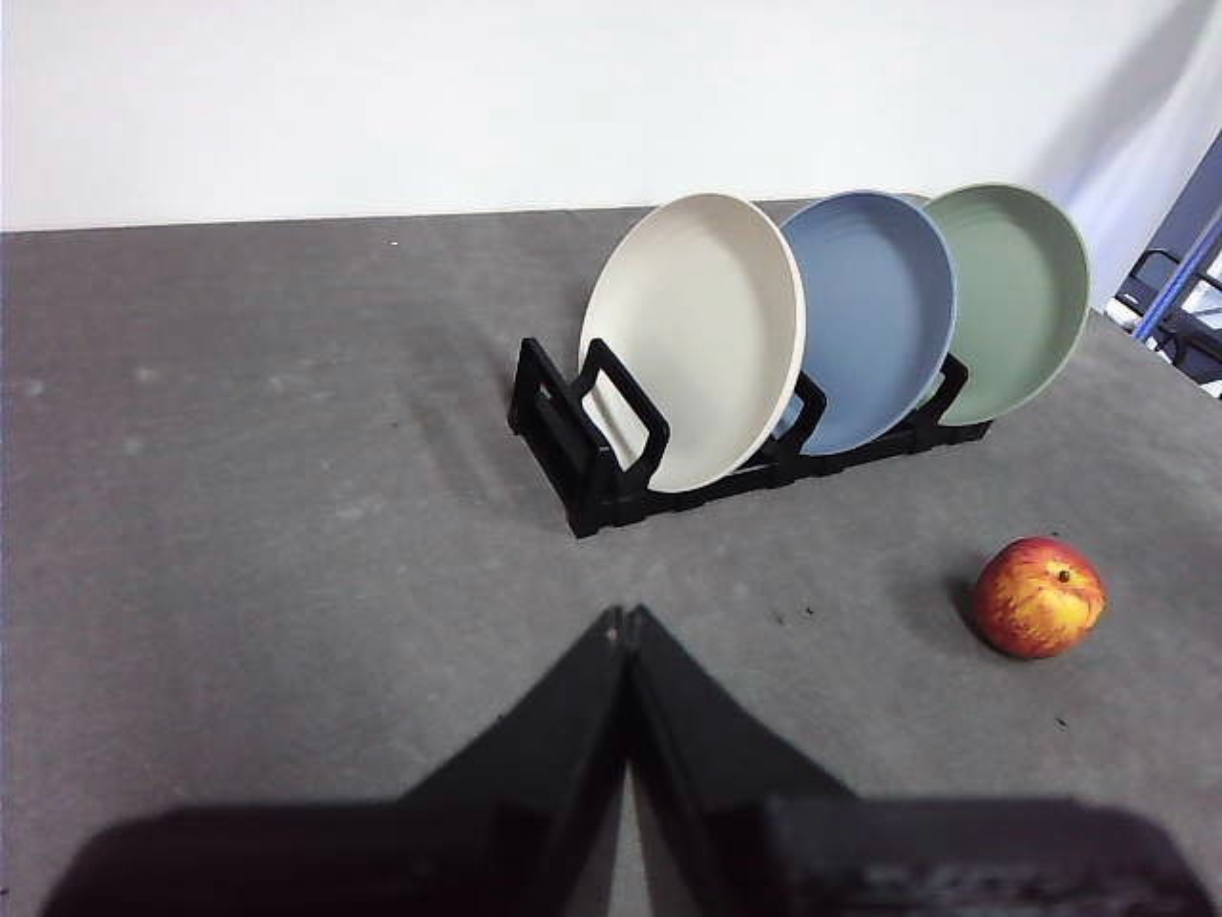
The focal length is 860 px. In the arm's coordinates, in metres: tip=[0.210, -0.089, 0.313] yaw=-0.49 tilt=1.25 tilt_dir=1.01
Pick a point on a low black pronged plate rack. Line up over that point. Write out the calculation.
Low black pronged plate rack: at (594, 461)
Where the gripper would land: below the image
Error right in the image ≈ 0.029 m
Error up in the image ≈ 0.325 m
Image right, in the arm's axes = (cos(yaw), sin(yaw)) = (cos(-0.49), sin(-0.49)) = (0.882, -0.471)
Image up, in the arm's axes = (-sin(yaw), cos(yaw)) = (0.471, 0.882)
Move = error right * image right + error up * image up = 0.029 * (0.882, -0.471) + 0.325 * (0.471, 0.882) = (0.179, 0.273) m
Goal = tip + move = (0.210, -0.089) + (0.179, 0.273) = (0.389, 0.184) m
Length of the move = sqrt(0.179^2 + 0.273^2) = 0.326 m
Lined up to begin with (within 0.02 m)? 0.326 >= 0.02, so no
